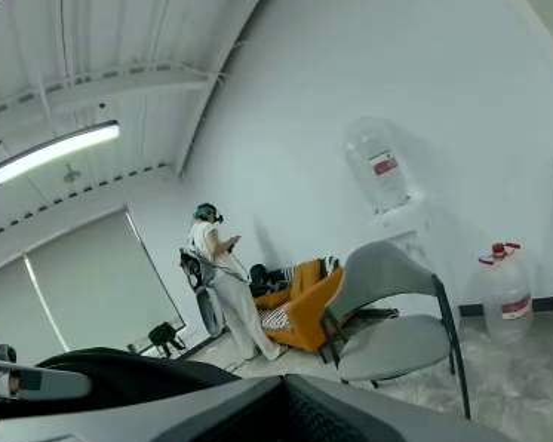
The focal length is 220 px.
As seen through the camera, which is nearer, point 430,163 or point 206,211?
point 430,163

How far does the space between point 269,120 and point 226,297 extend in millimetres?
1587

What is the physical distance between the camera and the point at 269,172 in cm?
215.5

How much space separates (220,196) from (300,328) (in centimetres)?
212.9

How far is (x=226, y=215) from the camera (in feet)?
10.03

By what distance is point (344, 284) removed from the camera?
1.02 m

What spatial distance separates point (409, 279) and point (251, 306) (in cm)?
138.9

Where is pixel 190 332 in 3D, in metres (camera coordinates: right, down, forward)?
(-1.339, 1.662, 3.018)

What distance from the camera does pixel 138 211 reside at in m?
3.22

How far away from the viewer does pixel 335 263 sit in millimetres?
1831

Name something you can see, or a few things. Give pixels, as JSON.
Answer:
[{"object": "water jug", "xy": [509, 289]}]

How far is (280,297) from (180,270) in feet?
6.39

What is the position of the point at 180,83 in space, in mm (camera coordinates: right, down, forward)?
(-880, -1300, 1923)

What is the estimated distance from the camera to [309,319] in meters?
1.44

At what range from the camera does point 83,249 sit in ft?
8.99

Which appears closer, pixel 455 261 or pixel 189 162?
pixel 455 261

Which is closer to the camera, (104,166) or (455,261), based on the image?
(455,261)

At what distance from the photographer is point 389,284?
95.1cm
